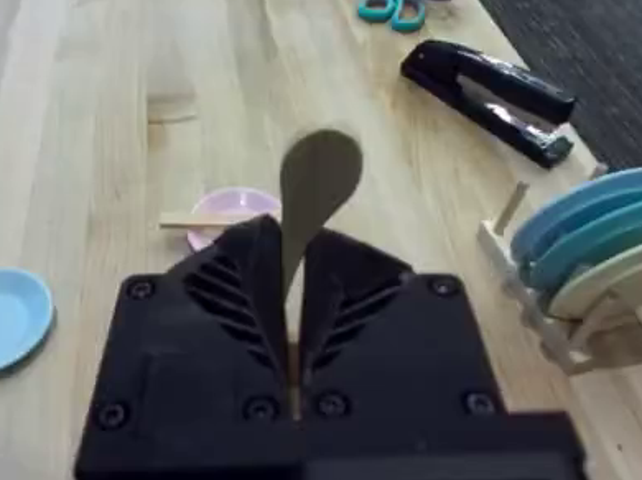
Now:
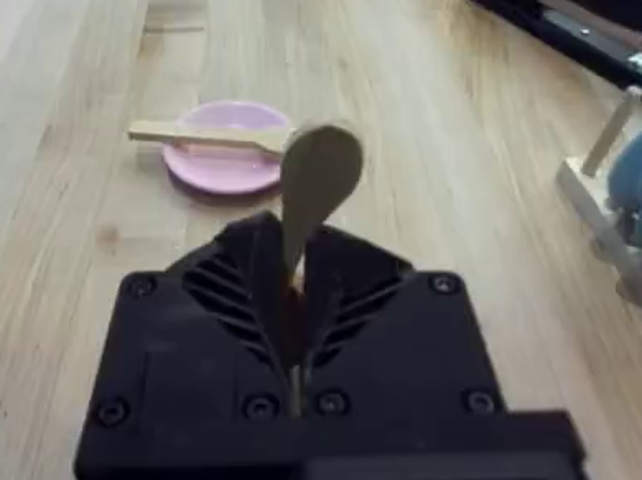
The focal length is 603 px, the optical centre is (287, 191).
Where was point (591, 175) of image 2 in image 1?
[500, 233]
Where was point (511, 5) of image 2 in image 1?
[436, 84]
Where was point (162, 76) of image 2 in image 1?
[171, 165]
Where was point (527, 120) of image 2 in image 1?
[454, 186]
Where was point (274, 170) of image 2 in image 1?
hidden
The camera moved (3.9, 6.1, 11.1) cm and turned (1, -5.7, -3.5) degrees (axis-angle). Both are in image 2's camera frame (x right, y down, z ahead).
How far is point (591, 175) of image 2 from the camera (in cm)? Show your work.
Match in image 1: (500, 233)
Lens distortion: small
Corrected for the turn = (500, 233) rotated by (-1, 5.7, 3.5) degrees = (567, 261)
Disparity in y = 261 - 175 = 86 px
Pixels from centre = 261 - 191 = 70 px
Depth = (focal length * move down - pixels from centre * move ahead) / disparity = (603 * 6.1 - 70 * 11.1) / 86 = (3678.3 - 777) / 86 = 2901.3 / 86 = 33.7 cm
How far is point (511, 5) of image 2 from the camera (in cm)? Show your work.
Match in image 1: (436, 84)
Lens distortion: small
Corrected for the turn = (436, 84) rotated by (-1, 5.7, 3.5) degrees = (507, 103)
Disparity in y = 103 - 5 = 98 px
Pixels from centre = 103 - 191 = -88 px
Depth = (focal length * move down - pixels from centre * move ahead) / disparity = (603 * 6.1 - (-88) * 11.1) / 98 = (3678.3 - (-976.8)) / 98 = 4655.1 / 98 = 47.5 cm
